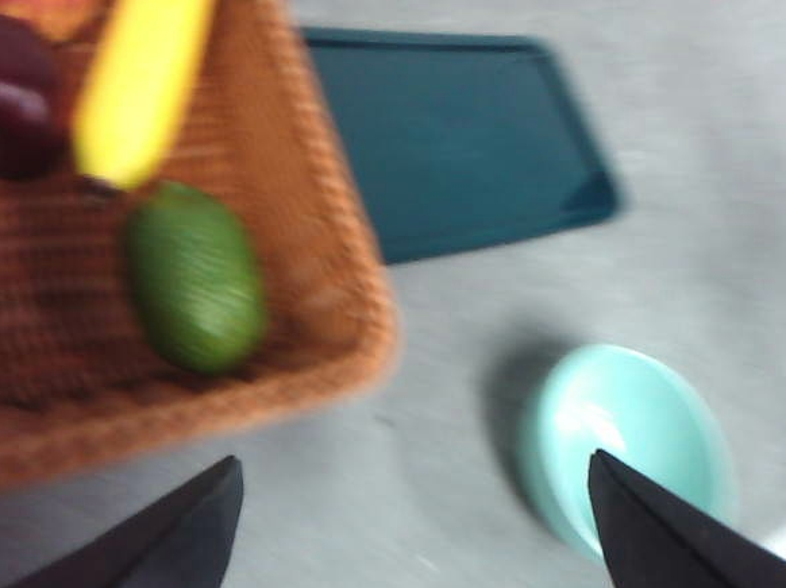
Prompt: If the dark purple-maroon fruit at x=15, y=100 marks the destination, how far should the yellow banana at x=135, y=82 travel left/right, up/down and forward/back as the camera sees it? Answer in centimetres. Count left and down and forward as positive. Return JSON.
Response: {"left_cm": 3.1, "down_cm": 2.1, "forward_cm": -3.8}

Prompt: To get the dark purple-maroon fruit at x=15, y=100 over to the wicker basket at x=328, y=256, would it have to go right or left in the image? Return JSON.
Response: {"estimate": "right"}

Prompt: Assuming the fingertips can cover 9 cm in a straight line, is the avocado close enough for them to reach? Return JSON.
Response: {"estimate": false}

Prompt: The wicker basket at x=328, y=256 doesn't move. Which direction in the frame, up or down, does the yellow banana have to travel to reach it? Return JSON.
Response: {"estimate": "down"}

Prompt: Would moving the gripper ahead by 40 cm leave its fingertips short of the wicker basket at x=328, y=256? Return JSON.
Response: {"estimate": false}

